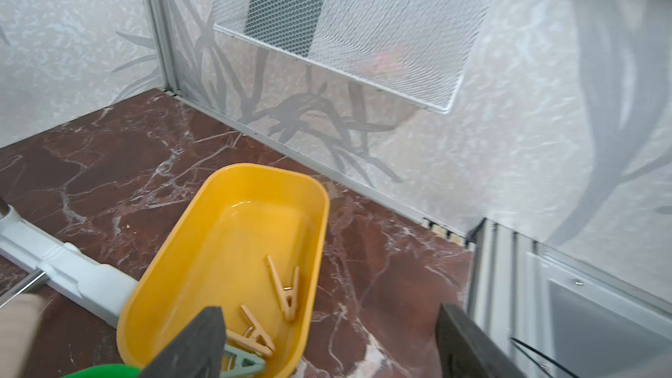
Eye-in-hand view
Input: how far till the fingertips are even with the yellow tray at x=231, y=212
Measure in cm.
Output: 27.4
Input: Is the yellow tray at x=231, y=212 positioned to the left or right of the gripper in this frame?
Output: left
